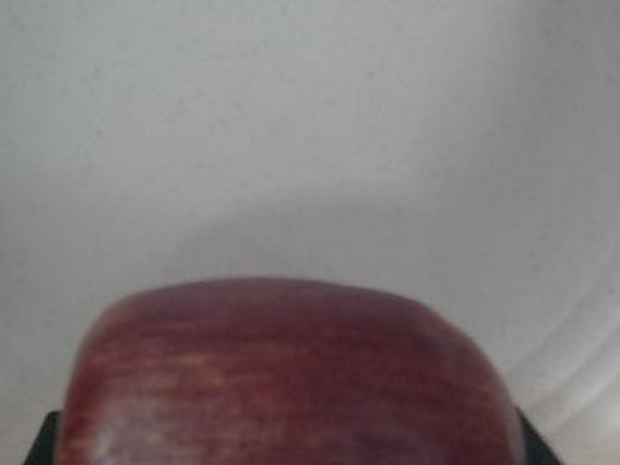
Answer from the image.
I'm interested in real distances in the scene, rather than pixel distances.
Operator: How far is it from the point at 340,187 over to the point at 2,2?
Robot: Close to 7.1 centimeters.
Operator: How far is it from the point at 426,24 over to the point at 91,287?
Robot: Close to 8.1 centimeters.
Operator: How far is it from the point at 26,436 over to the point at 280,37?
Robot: Close to 9.3 centimeters.
